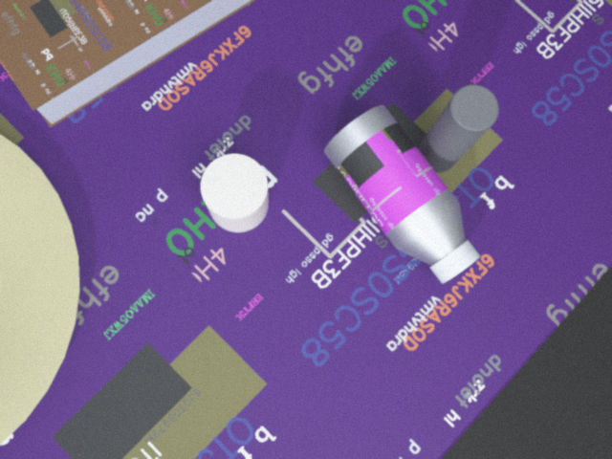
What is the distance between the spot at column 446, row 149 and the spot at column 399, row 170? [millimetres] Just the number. 34
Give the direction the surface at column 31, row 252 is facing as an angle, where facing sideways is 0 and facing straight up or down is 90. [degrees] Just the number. 83
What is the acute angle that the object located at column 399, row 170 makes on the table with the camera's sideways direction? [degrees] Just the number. 54
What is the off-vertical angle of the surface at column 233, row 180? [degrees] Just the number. 90
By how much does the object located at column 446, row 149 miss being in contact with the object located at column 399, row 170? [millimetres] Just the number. 6
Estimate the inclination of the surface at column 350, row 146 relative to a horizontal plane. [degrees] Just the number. 37
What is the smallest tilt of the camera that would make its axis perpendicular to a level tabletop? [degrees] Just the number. 11
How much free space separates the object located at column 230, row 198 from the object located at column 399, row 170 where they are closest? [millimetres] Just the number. 44
